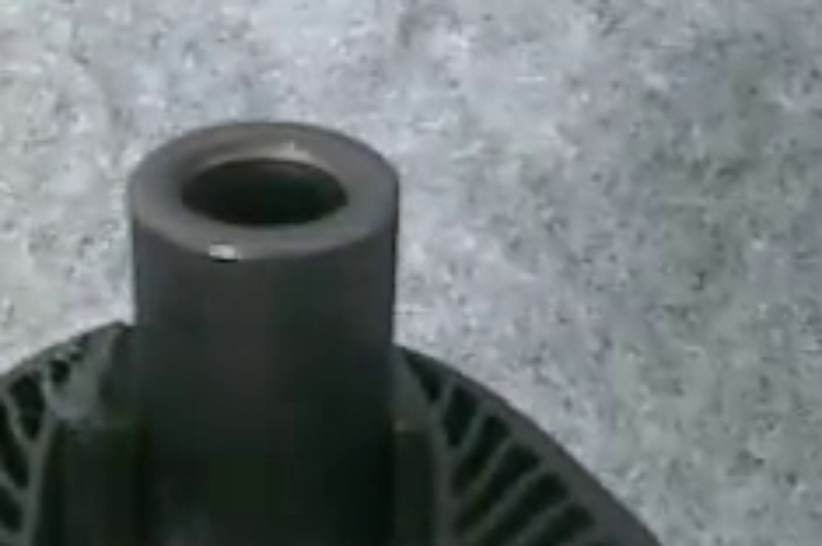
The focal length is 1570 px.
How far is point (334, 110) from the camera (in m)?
0.250
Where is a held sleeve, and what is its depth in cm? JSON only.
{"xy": [260, 295], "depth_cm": 10.9}
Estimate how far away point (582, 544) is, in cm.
10.3
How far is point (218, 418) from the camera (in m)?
0.114
